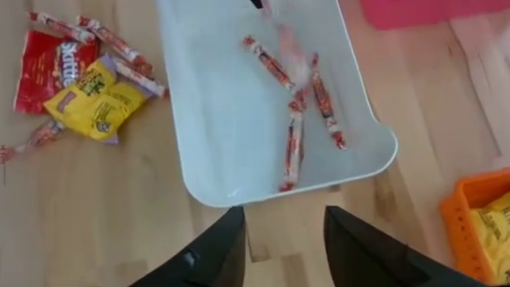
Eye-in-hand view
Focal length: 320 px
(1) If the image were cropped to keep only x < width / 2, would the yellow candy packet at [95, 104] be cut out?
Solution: no
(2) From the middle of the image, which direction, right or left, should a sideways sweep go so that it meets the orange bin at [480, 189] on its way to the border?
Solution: right
